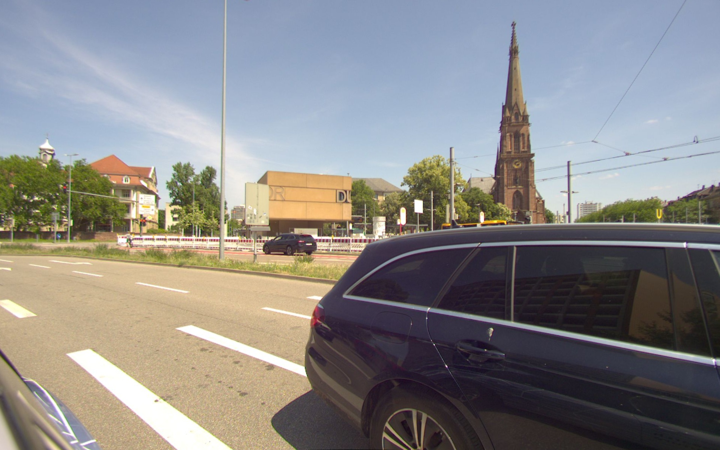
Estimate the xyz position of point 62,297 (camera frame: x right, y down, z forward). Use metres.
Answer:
(-6.76, 1.67, 8.67)

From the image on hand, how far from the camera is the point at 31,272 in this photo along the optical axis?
1519 cm

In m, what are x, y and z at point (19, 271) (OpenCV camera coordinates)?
(-13.83, 1.92, 15.44)

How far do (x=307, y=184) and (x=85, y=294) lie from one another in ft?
99.6

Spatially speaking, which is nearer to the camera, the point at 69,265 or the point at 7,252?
the point at 69,265

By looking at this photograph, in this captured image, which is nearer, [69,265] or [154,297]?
[154,297]

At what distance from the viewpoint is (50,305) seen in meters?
7.91

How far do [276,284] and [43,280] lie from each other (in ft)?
26.8

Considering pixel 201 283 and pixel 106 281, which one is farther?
pixel 106 281

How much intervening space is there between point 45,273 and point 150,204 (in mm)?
33372

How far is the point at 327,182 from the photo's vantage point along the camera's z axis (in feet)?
131

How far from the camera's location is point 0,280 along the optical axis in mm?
12514

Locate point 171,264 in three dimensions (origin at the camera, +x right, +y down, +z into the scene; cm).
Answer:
(-793, 174, 1623)

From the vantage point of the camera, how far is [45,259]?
22.8 meters

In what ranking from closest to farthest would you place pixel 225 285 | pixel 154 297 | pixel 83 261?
pixel 154 297 → pixel 225 285 → pixel 83 261

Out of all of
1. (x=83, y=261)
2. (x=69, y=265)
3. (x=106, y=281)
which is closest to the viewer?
(x=106, y=281)

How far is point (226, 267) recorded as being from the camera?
14.1 m

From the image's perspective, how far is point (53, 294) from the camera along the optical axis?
9235 mm

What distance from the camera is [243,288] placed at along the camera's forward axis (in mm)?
9792

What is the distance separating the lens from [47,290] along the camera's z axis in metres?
9.95

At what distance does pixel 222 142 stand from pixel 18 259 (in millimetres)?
17415

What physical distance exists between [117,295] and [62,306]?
4.08 feet

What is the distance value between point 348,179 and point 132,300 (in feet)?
110
